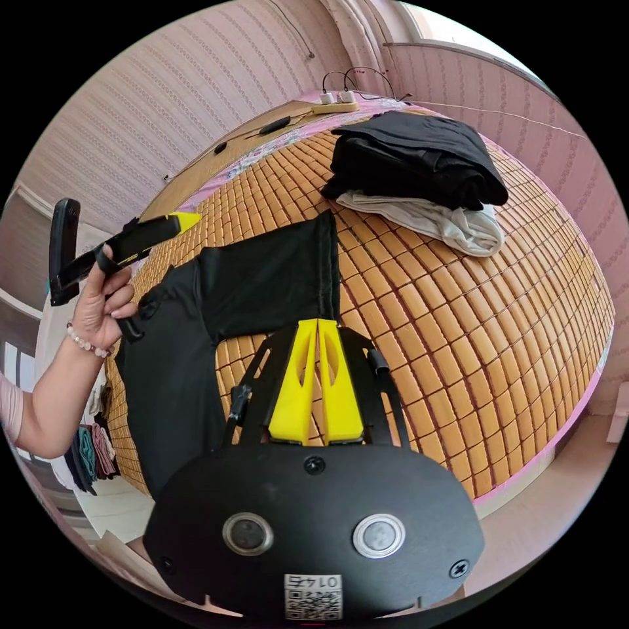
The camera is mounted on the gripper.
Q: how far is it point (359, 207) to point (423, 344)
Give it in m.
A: 0.228 metres
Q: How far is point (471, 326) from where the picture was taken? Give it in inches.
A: 6.8 inches
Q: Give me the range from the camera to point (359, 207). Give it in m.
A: 0.260 metres
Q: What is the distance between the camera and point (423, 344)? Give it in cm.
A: 19.0 centimetres
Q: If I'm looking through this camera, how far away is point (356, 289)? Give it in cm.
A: 23.4 centimetres
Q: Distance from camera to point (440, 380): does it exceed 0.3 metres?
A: no
